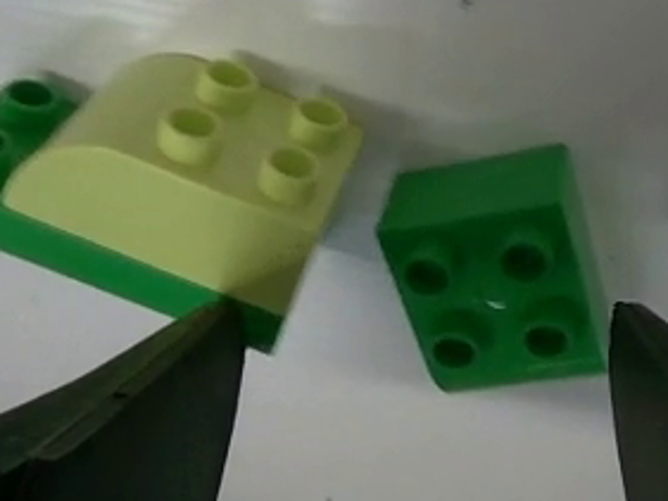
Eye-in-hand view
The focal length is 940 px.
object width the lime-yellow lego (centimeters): 4.1
